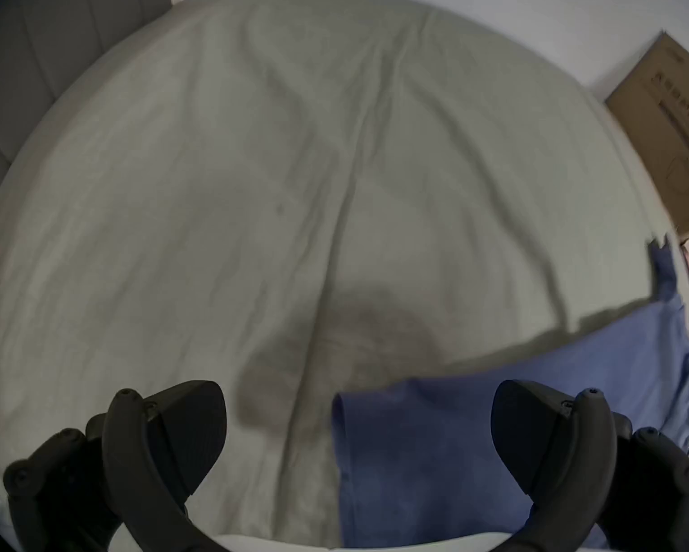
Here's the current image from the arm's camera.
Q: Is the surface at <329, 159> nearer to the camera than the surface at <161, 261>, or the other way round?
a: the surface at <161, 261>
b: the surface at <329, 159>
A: a: the surface at <161, 261>
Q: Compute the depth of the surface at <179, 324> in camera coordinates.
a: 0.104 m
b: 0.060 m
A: a: 0.104 m
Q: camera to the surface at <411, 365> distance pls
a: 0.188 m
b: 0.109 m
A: b: 0.109 m
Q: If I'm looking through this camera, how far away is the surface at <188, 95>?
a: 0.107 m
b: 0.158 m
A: b: 0.158 m
